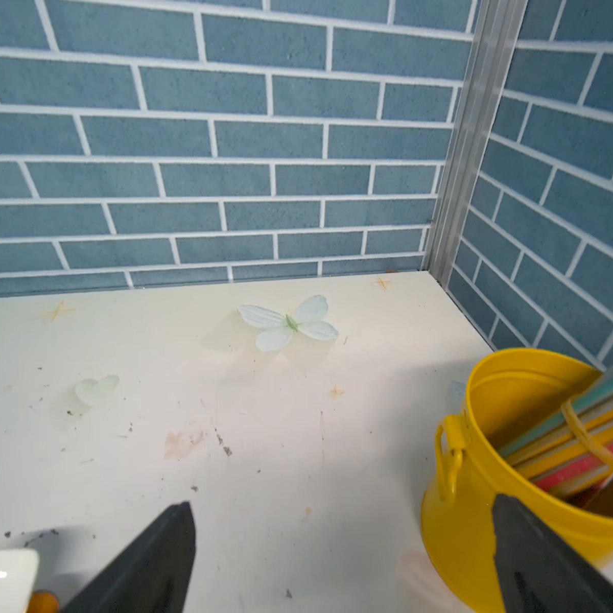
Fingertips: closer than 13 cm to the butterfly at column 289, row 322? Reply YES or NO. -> NO.
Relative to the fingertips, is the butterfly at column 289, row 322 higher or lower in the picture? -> Higher.
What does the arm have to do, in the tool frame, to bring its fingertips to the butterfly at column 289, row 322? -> Left: 5.2 cm / down: 9.7 cm / forward: 28.9 cm.
